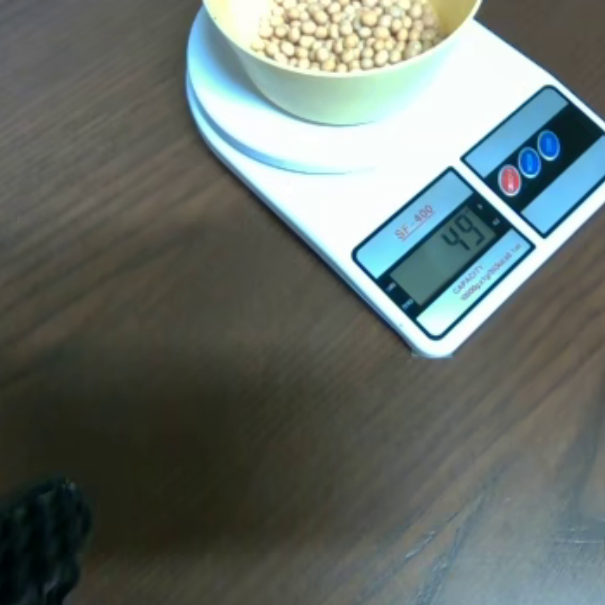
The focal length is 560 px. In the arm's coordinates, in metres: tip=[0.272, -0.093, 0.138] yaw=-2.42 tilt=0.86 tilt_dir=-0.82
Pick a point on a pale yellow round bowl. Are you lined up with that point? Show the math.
Pale yellow round bowl: at (355, 97)
Going straight down, the gripper lands at: (360, 533)
Gap right in the image: about -0.001 m
Gap up in the image: about 0.159 m
Image right, in the arm's axes = (cos(yaw), sin(yaw)) = (cos(-2.42), sin(-2.42)) = (-0.751, -0.661)
Image up, in the arm's axes = (-sin(yaw), cos(yaw)) = (0.661, -0.751)
Move = gap right * image right + gap up * image up = -0.001 * (-0.751, -0.661) + 0.159 * (0.661, -0.751) = (0.106, -0.119) m
New position = tip + move = (0.272, -0.093) + (0.106, -0.119) = (0.378, -0.212) m
Length of the move = sqrt(0.106^2 + (-0.119)^2) = 0.159 m
Lined up (within 0.02 m)? 0.159 >= 0.02, so no
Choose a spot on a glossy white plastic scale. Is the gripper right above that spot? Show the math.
Glossy white plastic scale: at (336, 175)
Going straight down, the gripper lands at: (360, 533)
Gap right in the image: about -0.011 m
Gap up in the image: about 0.154 m
Image right, in the arm's axes = (cos(yaw), sin(yaw)) = (cos(-2.42), sin(-2.42)) = (-0.751, -0.661)
Image up, in the arm's axes = (-sin(yaw), cos(yaw)) = (0.661, -0.751)
Move = gap right * image right + gap up * image up = -0.011 * (-0.751, -0.661) + 0.154 * (0.661, -0.751) = (0.110, -0.108) m
New position = tip + move = (0.272, -0.093) + (0.110, -0.108) = (0.382, -0.201) m
Length of the move = sqrt(0.110^2 + (-0.108)^2) = 0.154 m
Lined up (within 0.02 m)? 0.154 >= 0.02, so no
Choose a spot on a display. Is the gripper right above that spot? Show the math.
Display: at (455, 244)
Going straight down, the gripper lands at: (360, 533)
Gap right in the image: about 0.043 m
Gap up in the image: about 0.121 m
Image right, in the arm's axes = (cos(yaw), sin(yaw)) = (cos(-2.42), sin(-2.42)) = (-0.751, -0.661)
Image up, in the arm's axes = (-sin(yaw), cos(yaw)) = (0.661, -0.751)
Move = gap right * image right + gap up * image up = 0.043 * (-0.751, -0.661) + 0.121 * (0.661, -0.751) = (0.048, -0.119) m
New position = tip + move = (0.272, -0.093) + (0.048, -0.119) = (0.320, -0.212) m
Length of the move = sqrt(0.048^2 + (-0.119)^2) = 0.128 m
Lined up (within 0.02 m)? 0.128 >= 0.02, so no
